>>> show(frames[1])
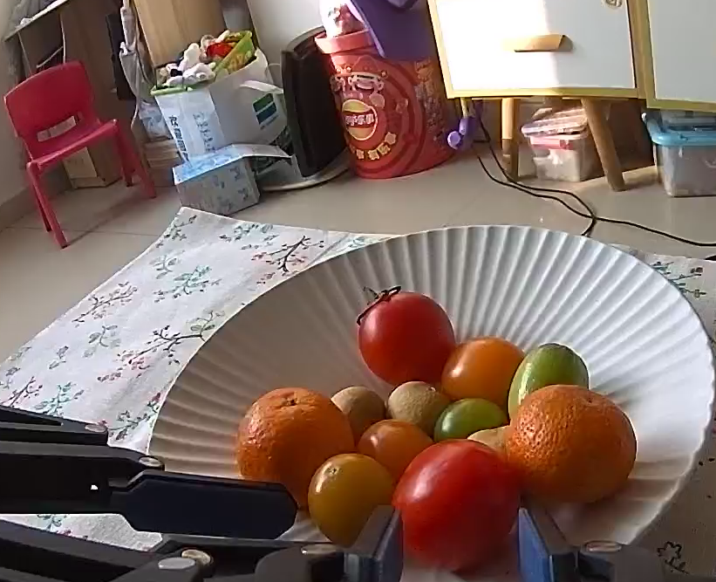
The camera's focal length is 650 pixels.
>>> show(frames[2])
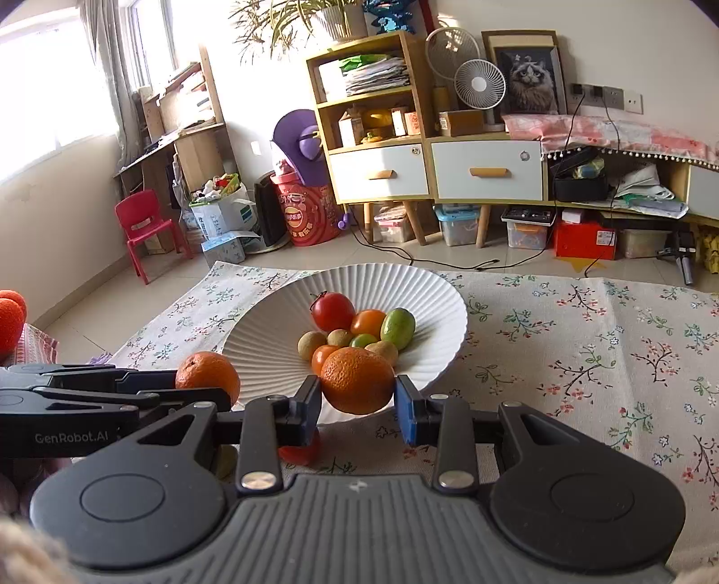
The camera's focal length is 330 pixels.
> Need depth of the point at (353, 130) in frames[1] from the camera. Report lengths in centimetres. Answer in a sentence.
Relative to the camera, the point at (353, 130) in frames[1] sits at a depth of 141.6 cm.
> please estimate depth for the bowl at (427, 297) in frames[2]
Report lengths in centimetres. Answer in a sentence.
The camera sees the bowl at (427, 297) in frames[2] at a depth of 29.5 cm.
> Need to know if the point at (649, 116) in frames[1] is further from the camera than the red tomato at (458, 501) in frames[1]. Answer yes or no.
Yes
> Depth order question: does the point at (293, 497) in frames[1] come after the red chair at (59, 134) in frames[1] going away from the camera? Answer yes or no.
No
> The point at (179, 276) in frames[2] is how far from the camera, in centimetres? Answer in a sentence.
In camera coordinates, the point at (179, 276) in frames[2] has a depth of 156.1 cm.
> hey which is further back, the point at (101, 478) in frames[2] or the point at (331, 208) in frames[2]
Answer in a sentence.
Of the pair the point at (101, 478) in frames[2] and the point at (331, 208) in frames[2], the one farther out is the point at (331, 208) in frames[2].
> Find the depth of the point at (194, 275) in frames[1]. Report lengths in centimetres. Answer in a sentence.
The distance between the lens and the point at (194, 275) in frames[1] is 45.7 cm.
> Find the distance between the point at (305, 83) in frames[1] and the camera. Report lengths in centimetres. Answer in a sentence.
Looking through the camera, the point at (305, 83) in frames[1] is about 137.4 cm away.
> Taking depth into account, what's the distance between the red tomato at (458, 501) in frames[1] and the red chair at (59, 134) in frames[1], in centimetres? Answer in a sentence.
The straight-line distance between the red tomato at (458, 501) in frames[1] and the red chair at (59, 134) in frames[1] is 212.3 cm.
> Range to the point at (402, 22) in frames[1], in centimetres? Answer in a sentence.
From the lens, the point at (402, 22) in frames[1] is about 122.7 cm away.
